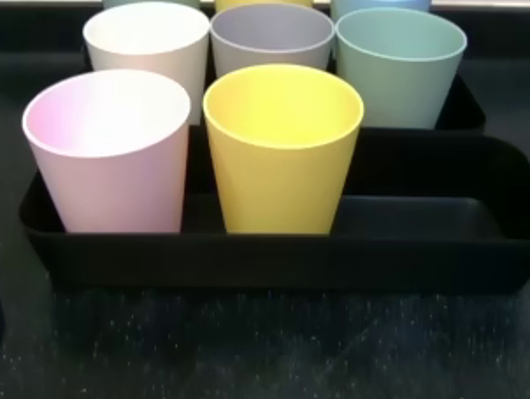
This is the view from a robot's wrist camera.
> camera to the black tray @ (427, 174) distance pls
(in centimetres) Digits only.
32.7
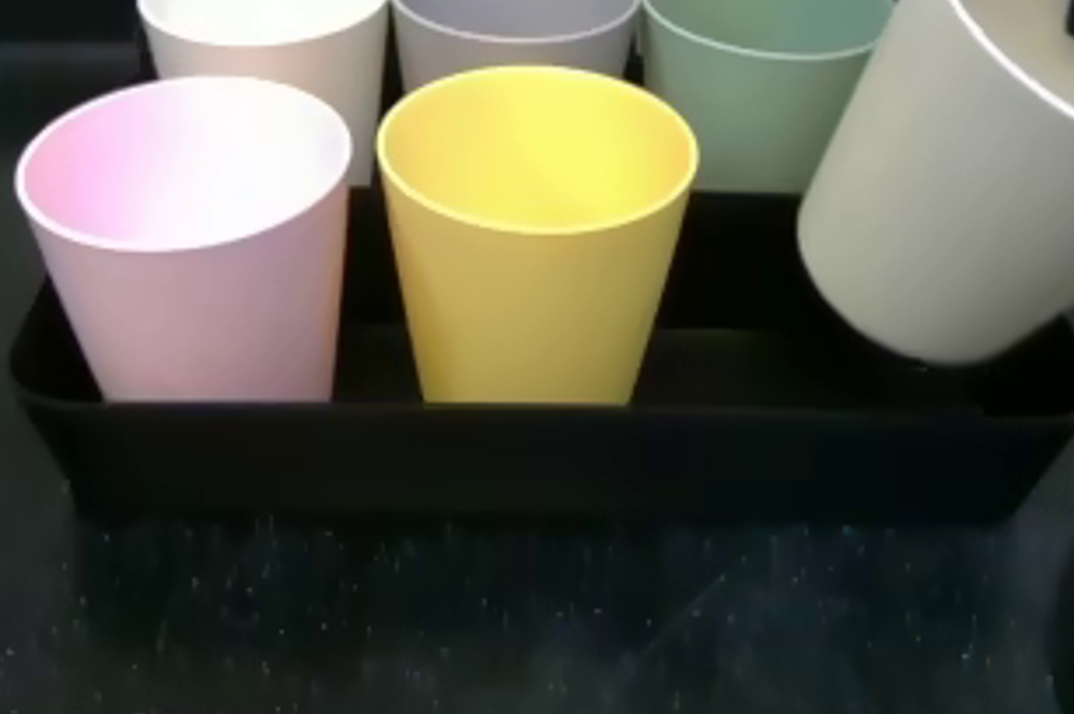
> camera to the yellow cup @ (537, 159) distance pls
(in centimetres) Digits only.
30.3
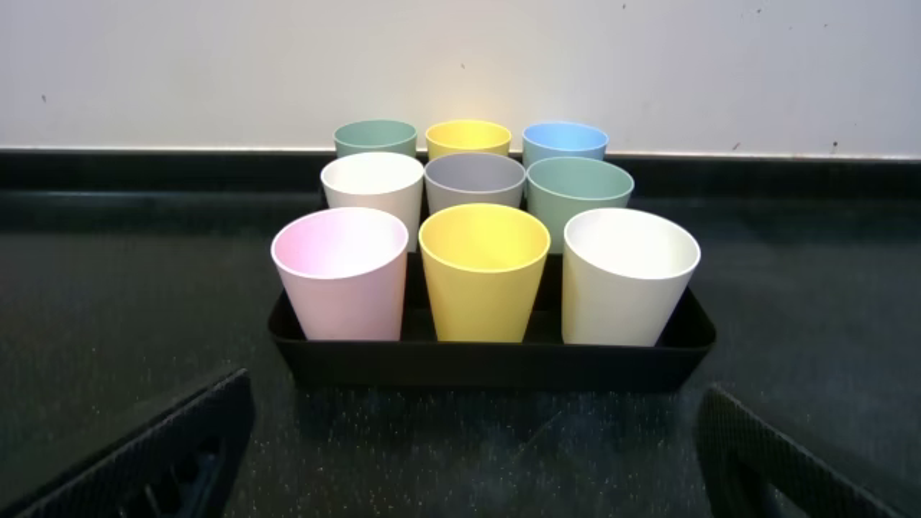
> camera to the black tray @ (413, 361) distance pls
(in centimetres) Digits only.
27.2
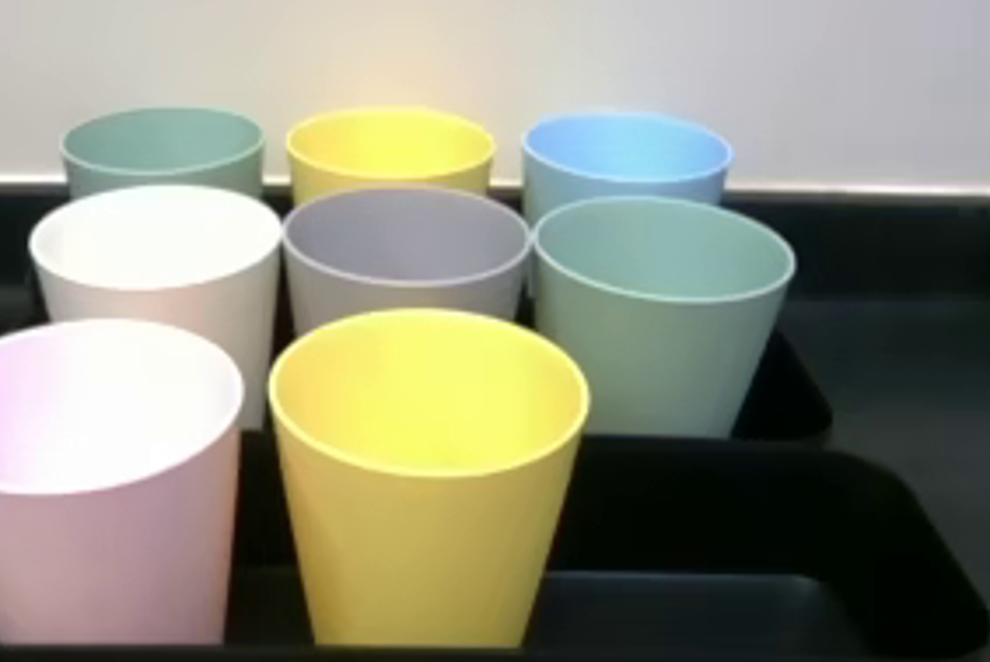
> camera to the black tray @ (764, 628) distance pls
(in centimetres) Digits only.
32.4
